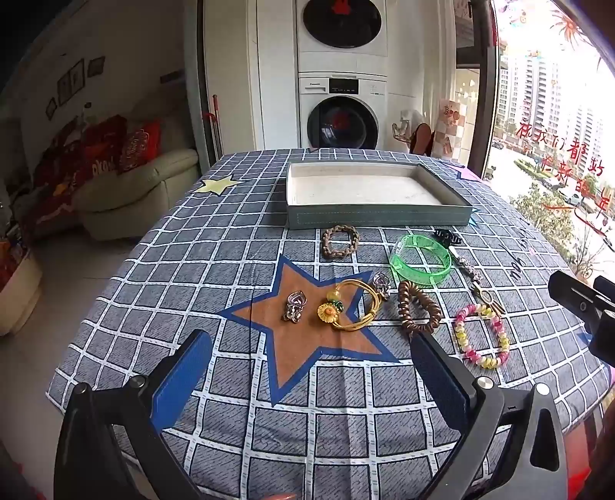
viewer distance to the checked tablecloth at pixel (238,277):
9.8 inches
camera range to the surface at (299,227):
12.3 inches
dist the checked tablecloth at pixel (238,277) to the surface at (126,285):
6.4 inches
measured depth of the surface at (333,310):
8.0 inches
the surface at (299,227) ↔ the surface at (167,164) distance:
43.5 inches
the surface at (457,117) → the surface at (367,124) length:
21.7 inches
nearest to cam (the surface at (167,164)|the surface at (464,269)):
the surface at (464,269)
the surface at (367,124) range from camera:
48.8 inches
